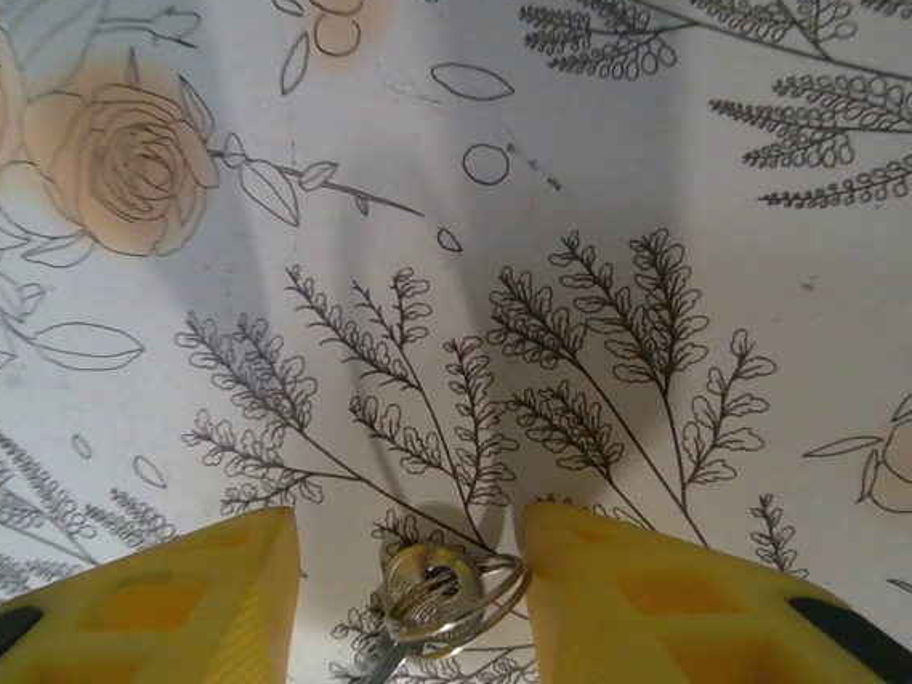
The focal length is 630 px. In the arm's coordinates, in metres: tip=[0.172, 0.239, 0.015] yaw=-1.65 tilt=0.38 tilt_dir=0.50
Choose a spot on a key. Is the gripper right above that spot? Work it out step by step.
Key: at (439, 598)
Going straight down, the gripper lands at: (416, 524)
Error right in the picture: about 0.004 m
Error up in the picture: about -0.011 m
Picture right, in the arm's axes = (cos(yaw), sin(yaw)) = (cos(-1.65), sin(-1.65)) = (-0.079, -0.997)
Picture up, in the arm's axes = (-sin(yaw), cos(yaw)) = (0.997, -0.079)
Move = error right * picture right + error up * picture up = 0.004 * (-0.079, -0.997) + (-0.011) * (0.997, -0.079) = (-0.011, -0.003) m
New position = tip + move = (0.172, 0.239) + (-0.011, -0.003) = (0.161, 0.236) m
Length of the move = sqrt((-0.011)^2 + (-0.003)^2) = 0.011 m
Lined up (within 0.02 m)? 0.011 < 0.02, so yes
